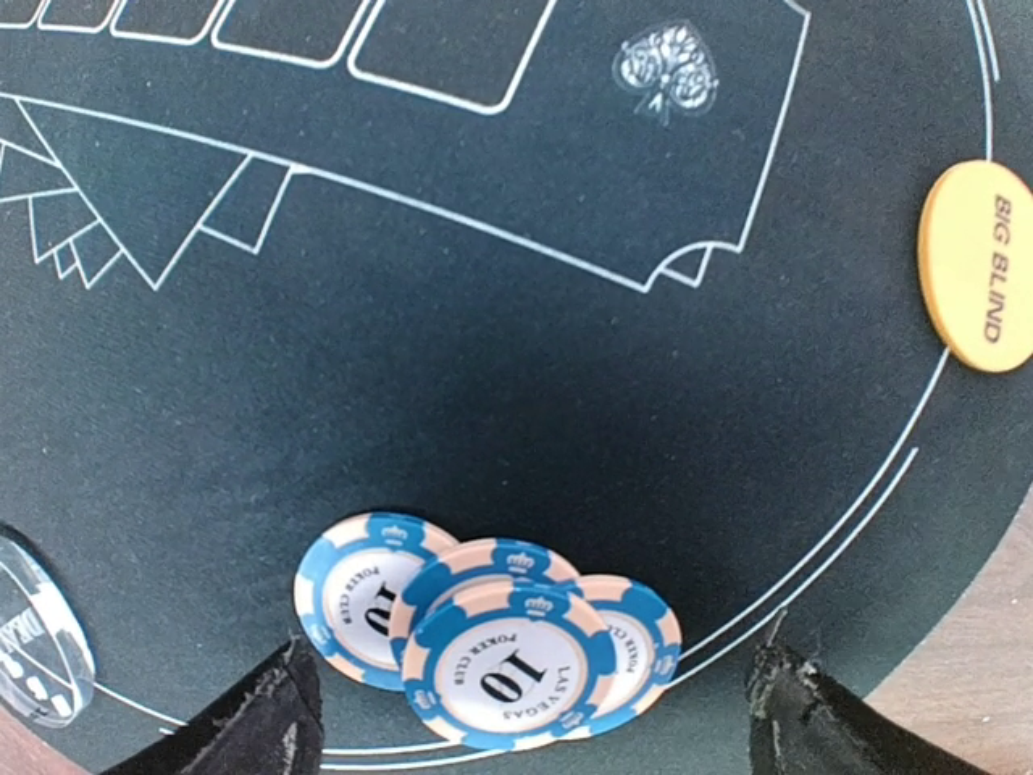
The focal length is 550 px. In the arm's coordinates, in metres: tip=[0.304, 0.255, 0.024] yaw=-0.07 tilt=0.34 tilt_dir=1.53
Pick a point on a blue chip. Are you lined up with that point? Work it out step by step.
Blue chip: pixel (481, 561)
Spot straight below the gripper: (533, 676)
Error right in the image ≈ -0.009 m
Error up in the image ≈ 0.023 m
Image right, in the arm's axes = (cos(yaw), sin(yaw)) = (cos(-0.07), sin(-0.07)) = (0.998, -0.070)
Image up, in the arm's axes = (-sin(yaw), cos(yaw)) = (0.070, 0.998)
Move = error right · image right + error up · image up = -0.009 · (0.998, -0.070) + 0.023 · (0.070, 0.998) = (-0.007, 0.024) m
Target = tip + move = (0.304, 0.255) + (-0.007, 0.024) = (0.297, 0.279) m
Distance to move = √((-0.007)² + 0.024²) = 0.025 m
Lined up (within 0.02 m)? 0.025 ≥ 0.02, so no
